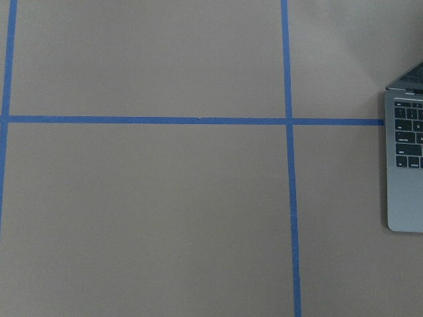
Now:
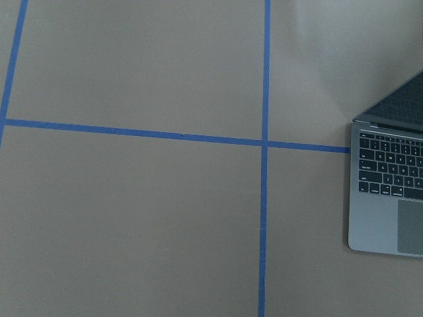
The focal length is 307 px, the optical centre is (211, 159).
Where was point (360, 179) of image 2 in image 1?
[397, 154]
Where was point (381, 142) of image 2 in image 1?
[418, 110]
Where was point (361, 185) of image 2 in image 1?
[398, 159]
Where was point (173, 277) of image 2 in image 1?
[200, 271]
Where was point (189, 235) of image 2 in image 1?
[214, 226]
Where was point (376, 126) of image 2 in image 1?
[412, 93]
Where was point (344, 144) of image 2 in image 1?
[377, 116]
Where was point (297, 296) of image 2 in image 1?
[335, 284]
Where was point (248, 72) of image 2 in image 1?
[266, 44]
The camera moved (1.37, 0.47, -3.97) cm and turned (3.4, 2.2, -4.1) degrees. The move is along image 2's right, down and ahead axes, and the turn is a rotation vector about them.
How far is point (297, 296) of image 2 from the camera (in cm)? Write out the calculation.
Same point in image 1: (335, 284)
Lens distortion: small
With the camera's turn undone = (335, 284) rotated by (-3.4, -2.2, 4.1) degrees = (315, 312)
Disparity in x = 315 − 297 = 18 px
Pixels from centre = 315 − 211 = 104 px
Depth = (focal length × move right − pixels from centre × move ahead) / disparity = (307 × 1.37 − 104 × (-3.97)) / 18 = (420.59 − (-412.88)) / 18 = 833.47 / 18 = 46.3 cm
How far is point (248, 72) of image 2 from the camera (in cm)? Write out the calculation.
Same point in image 1: (266, 44)
Lens distortion: small
With the camera's turn undone = (266, 44) rotated by (-3.4, -2.2, 4.1) degrees = (260, 69)
Disparity in x = 260 − 248 = 12 px
Pixels from centre = 260 − 211 = 49 px
Depth = (focal length × move right − pixels from centre × move ahead) / disparity = (307 × 1.37 − 49 × (-3.97)) / 12 = (420.59 − (-194.53)) / 12 = 615.12 / 12 = 51.3 cm
